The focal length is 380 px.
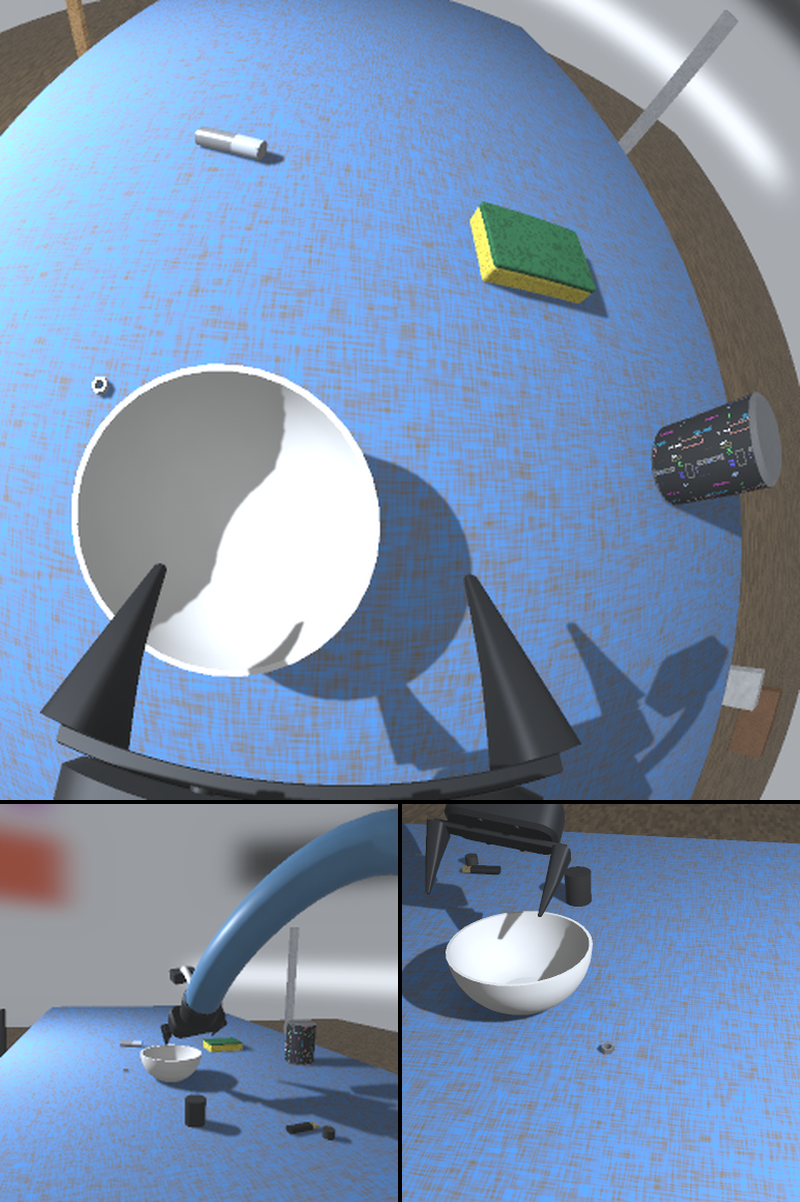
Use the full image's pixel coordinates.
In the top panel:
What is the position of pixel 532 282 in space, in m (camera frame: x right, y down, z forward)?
(0.108, -0.093, 0.286)

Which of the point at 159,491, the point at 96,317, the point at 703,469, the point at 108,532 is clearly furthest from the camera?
the point at 703,469

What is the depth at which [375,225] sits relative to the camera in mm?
275

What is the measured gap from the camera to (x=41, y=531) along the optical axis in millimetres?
143

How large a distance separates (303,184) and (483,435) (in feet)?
0.778

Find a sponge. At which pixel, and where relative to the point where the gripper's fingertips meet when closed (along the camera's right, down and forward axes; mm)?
(531,254), offset (134, -173, 167)

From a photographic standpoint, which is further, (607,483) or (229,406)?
(607,483)

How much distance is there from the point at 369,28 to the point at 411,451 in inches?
27.05

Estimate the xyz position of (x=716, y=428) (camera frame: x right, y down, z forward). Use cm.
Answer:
(24.8, 2.2, 23.0)

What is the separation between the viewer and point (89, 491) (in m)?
0.124

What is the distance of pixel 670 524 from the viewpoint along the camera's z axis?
283 mm

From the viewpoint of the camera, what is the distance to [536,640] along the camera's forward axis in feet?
0.707

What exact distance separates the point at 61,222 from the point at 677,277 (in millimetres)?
689

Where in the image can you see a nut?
(97, 382)

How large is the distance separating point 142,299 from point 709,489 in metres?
0.441

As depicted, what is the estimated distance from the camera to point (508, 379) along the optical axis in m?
0.267

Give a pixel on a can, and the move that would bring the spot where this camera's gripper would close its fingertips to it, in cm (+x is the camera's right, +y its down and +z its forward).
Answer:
[719, 452], offset (27.3, -2.0, 11.0)

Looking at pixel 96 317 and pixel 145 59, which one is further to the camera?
pixel 145 59

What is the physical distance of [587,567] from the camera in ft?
0.797

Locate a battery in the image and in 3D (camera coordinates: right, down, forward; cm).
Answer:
[230, 142], at (-13.4, -21.6, 24.7)

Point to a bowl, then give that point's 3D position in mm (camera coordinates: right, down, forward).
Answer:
(228, 517), at (-90, 63, 182)

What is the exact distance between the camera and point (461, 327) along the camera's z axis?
26.7 cm
